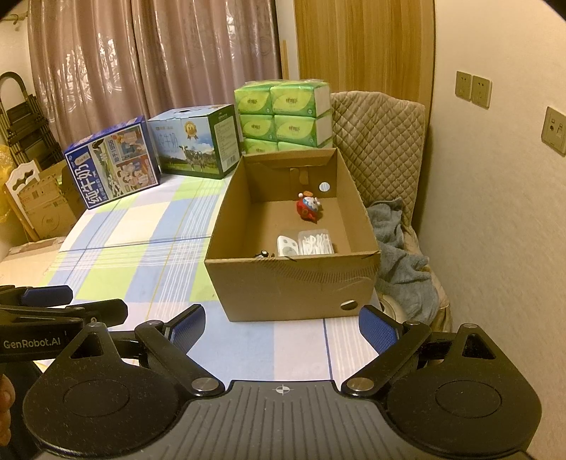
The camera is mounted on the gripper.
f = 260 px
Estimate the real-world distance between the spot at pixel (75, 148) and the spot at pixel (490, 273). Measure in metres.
1.31 metres.
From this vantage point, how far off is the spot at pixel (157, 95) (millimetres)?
1329 millimetres.
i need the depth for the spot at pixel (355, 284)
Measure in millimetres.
327 millimetres.
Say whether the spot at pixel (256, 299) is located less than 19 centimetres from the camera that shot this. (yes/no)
No.
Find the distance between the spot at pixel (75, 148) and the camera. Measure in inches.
23 inches.
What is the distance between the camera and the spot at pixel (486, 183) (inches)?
23 inches.
